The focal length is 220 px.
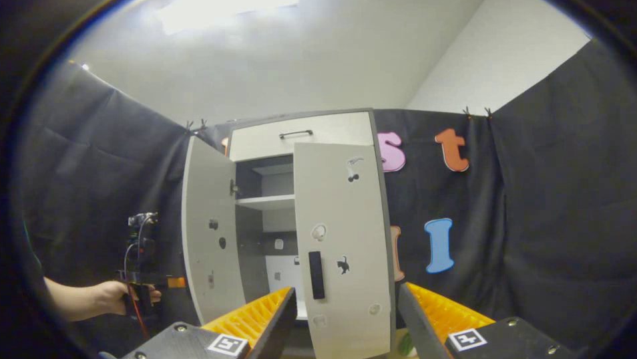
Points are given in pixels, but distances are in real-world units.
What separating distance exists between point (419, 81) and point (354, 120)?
2.097 metres

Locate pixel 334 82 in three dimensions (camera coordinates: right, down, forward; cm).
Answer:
(15.8, -128.4, 226.0)

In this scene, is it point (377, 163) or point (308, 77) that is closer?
point (377, 163)

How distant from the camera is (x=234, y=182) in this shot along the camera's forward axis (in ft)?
2.272

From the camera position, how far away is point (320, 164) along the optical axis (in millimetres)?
642

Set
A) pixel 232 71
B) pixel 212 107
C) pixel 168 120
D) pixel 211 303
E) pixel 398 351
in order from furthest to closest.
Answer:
1. pixel 212 107
2. pixel 232 71
3. pixel 168 120
4. pixel 398 351
5. pixel 211 303

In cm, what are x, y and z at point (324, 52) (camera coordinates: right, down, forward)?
(1.9, -148.0, 184.0)

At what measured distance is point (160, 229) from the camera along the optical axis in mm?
841

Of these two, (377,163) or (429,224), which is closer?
(377,163)

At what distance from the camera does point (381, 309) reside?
0.508 metres

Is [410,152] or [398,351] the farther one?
[410,152]

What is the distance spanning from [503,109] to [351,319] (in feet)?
4.960

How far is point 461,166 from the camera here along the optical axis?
3.194ft

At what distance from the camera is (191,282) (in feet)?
1.254

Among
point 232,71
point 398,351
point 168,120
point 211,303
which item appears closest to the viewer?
point 211,303

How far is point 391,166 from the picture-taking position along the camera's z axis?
994 mm

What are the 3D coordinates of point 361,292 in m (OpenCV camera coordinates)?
(0.118, 0.369, 0.530)

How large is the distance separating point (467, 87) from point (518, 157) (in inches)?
36.51

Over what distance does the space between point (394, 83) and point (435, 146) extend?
5.433ft

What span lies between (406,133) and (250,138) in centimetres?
79.1

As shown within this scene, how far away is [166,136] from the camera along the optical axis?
2.786ft

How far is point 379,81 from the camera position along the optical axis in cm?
221.0

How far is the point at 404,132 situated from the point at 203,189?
991 millimetres
